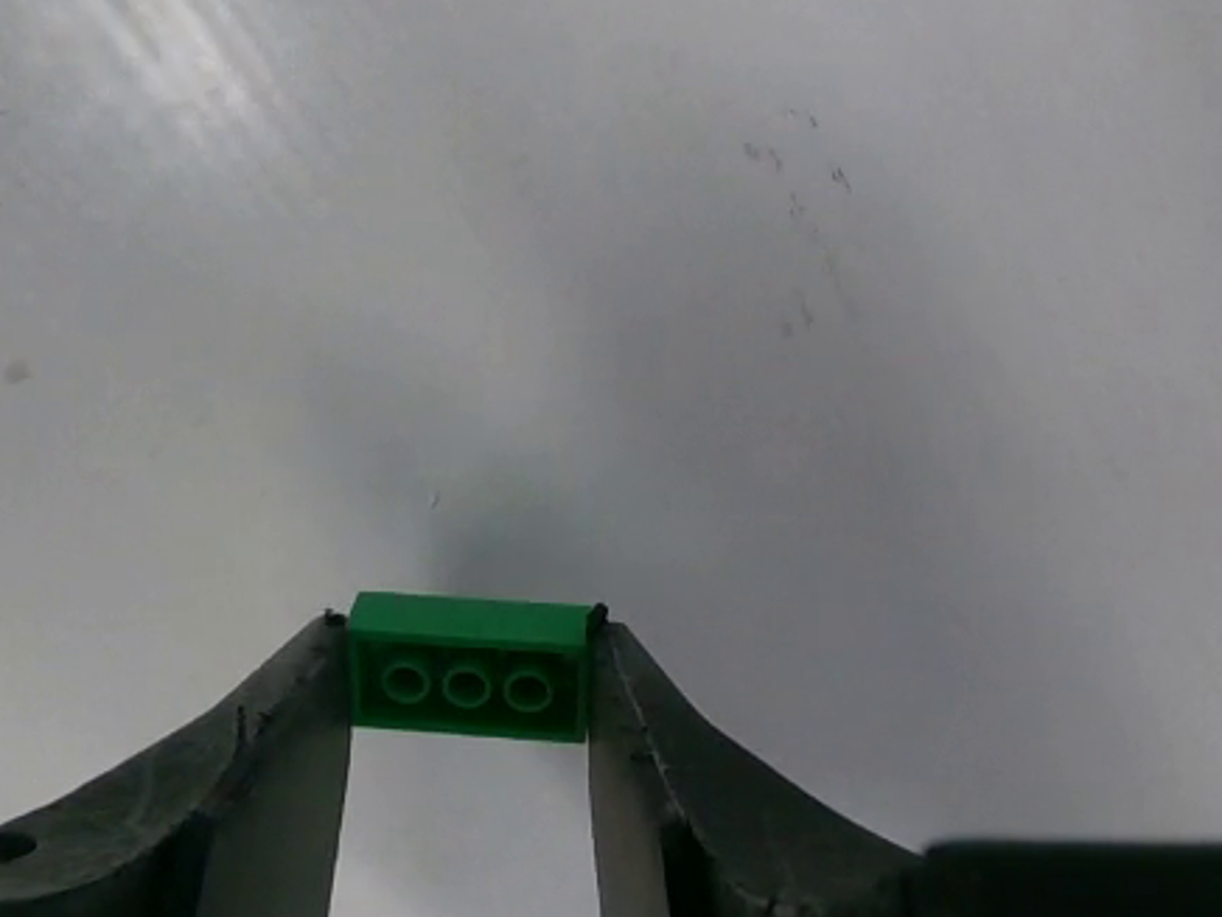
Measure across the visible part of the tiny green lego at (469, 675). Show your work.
Physical size ≈ 1.9 cm
Endpoints: (465, 734), (476, 597)
Apparent size = √((476 - 465)² + (734 - 597)²) = 137 px
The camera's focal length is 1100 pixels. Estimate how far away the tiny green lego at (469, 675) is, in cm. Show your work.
Depth = focal length × physical size / apparent size = 1100 × 1.9 / 137 = 15.3 cm
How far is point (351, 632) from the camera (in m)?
0.14
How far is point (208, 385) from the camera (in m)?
0.16
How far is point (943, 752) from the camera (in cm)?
17.8
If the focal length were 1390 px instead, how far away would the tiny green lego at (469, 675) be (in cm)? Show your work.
Depth = focal length × physical size / apparent size = 1390 × 1.9 / 137 = 19.3 cm
